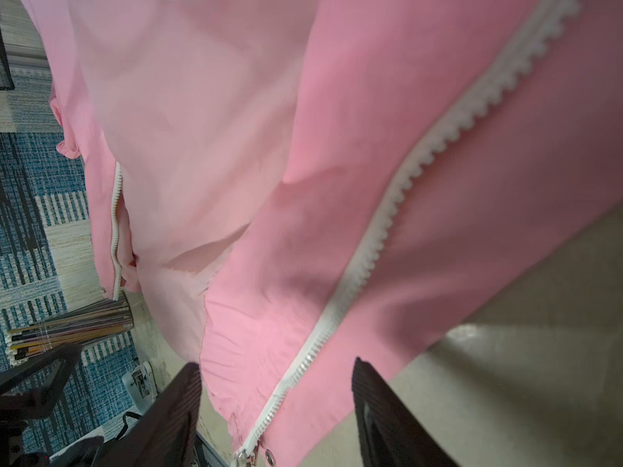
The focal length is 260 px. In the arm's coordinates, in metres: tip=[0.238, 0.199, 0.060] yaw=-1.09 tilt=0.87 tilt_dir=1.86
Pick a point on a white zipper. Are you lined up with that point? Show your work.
White zipper: pixel (542, 26)
Spot straight below the gripper: (322, 344)
Error right in the image: about 0.045 m
Error up in the image: about 0.096 m
Image right, in the arm's axes = (cos(yaw), sin(yaw)) = (cos(-1.09), sin(-1.09)) = (0.462, -0.887)
Image up, in the arm's axes = (-sin(yaw), cos(yaw)) = (0.887, 0.462)
Move = error right * image right + error up * image up = 0.045 * (0.462, -0.887) + 0.096 * (0.887, 0.462) = (0.106, 0.004) m
Target = tip + move = (0.238, 0.199) + (0.106, 0.004) = (0.344, 0.203) m
Distance to move = sqrt(0.106^2 + 0.004^2) = 0.106 m
Lined up (within 0.02 m)? 0.106 >= 0.02, so no
